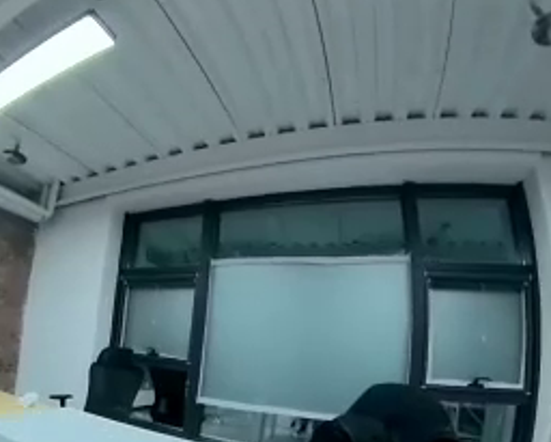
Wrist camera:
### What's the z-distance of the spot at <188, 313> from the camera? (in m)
2.90 m

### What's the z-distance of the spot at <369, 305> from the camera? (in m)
2.73 m

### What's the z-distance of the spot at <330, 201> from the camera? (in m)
3.14 m

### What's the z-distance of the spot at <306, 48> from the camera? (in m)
2.09 m

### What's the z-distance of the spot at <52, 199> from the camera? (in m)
3.08 m

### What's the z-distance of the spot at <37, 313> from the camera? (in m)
2.78 m

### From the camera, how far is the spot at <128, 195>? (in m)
3.11 m

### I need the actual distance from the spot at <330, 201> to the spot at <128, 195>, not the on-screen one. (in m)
1.91 m

